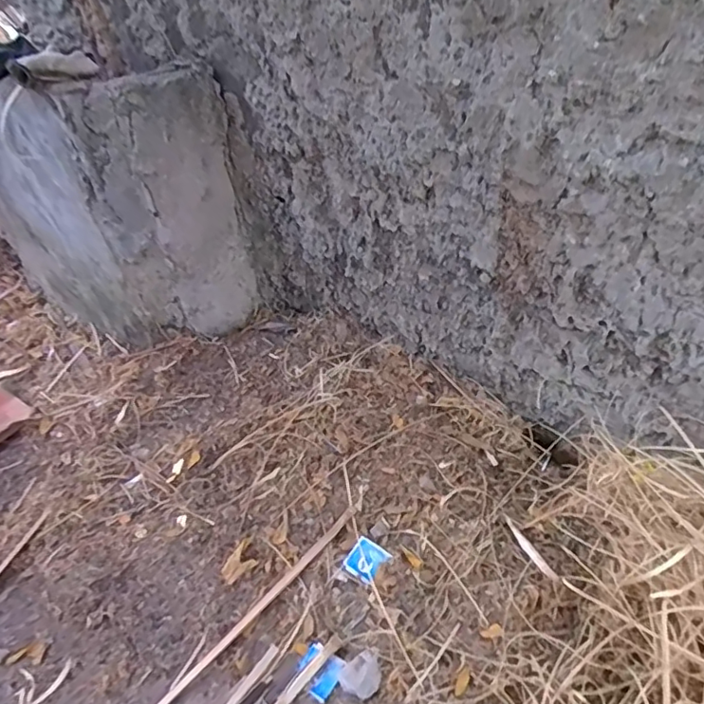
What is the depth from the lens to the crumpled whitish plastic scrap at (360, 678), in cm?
78.5
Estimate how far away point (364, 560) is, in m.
0.907
